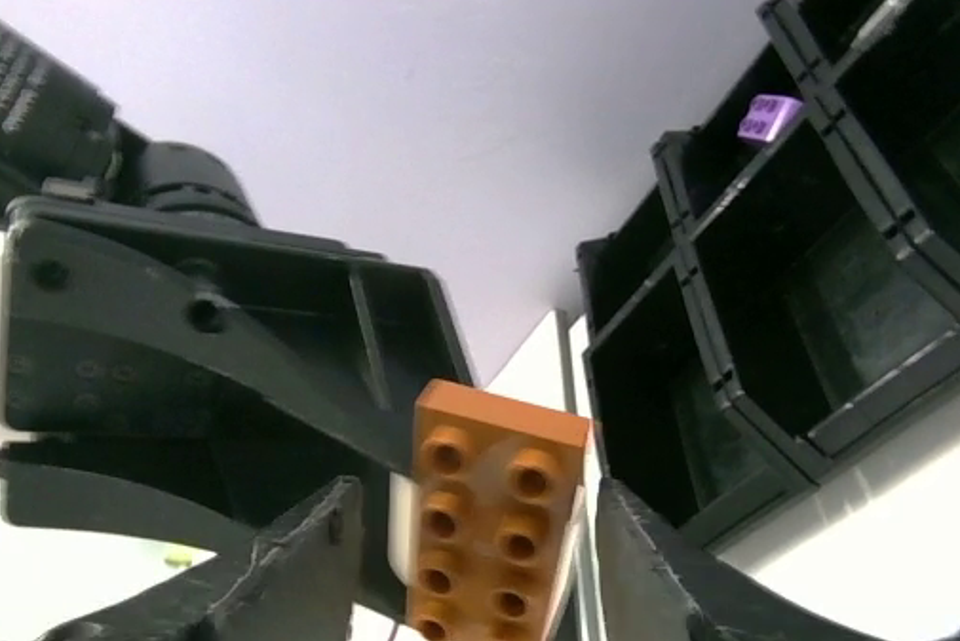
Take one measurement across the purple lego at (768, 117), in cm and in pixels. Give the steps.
True span ≈ 3.5 cm
Endpoints: (756, 143), (780, 96)
Apparent span = sqrt((780 - 756)^2 + (143 - 96)^2) = 53 px
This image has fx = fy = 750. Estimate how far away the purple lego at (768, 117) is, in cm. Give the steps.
Depth = focal length * true span / apparent span = 750 * 3.5 / 53 = 49.5 cm
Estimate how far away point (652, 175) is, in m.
0.718
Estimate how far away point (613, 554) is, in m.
0.121
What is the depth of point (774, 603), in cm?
8.3
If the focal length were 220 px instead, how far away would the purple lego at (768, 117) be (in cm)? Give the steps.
Depth = focal length * true span / apparent span = 220 * 3.5 / 53 = 14.5 cm
